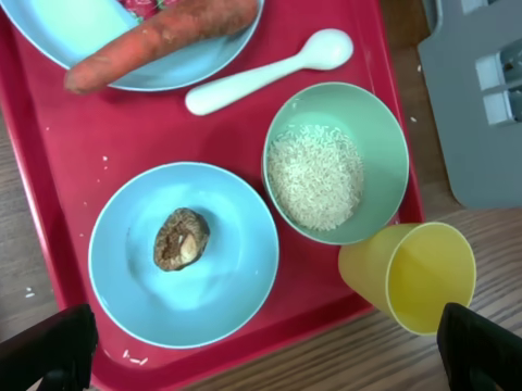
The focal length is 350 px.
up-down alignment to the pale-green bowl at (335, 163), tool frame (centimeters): down by 3
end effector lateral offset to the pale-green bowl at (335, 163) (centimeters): right by 5
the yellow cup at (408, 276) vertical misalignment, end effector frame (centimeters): down by 11
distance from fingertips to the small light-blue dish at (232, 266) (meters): 0.18
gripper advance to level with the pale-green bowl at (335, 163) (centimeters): 21
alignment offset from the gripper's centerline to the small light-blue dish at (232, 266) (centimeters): left by 3, down by 10
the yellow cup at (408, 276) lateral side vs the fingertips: right
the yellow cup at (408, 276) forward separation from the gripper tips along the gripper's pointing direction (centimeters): 16
